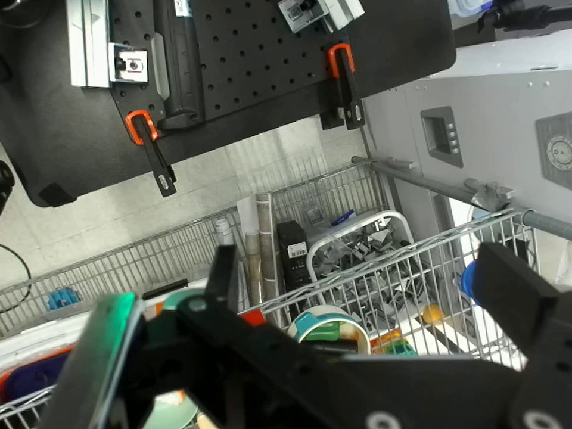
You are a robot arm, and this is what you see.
Operator: What is the depth separation between pixel <499, 263> and pixel <474, 227>, the farther of the two?
Robot: 26.5 inches
Operator: What's the distance between pixel <292, 172> and pixel <474, 227>?
Robot: 26.5 inches
Operator: I need to know if pixel <78, 129> is closer than 27 inches to the camera. True or false?
Robot: true
Operator: Find the distance between pixel <24, 335> and pixel <78, 129>.
Robot: 28.2 inches
Operator: Would you say pixel <292, 172> lies more than 100 inches from where the camera is? True or false?
Robot: false
Operator: Which is further off, pixel <291, 330> or pixel <26, 253>?
Robot: pixel <26, 253>
